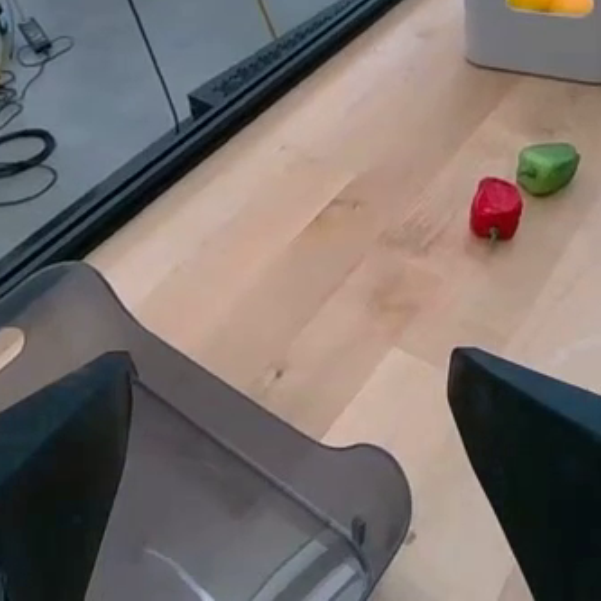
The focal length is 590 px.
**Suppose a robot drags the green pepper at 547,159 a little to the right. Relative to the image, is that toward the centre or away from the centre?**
away from the centre

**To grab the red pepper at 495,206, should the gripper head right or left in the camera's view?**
right

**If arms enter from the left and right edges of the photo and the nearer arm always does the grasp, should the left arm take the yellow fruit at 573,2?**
no

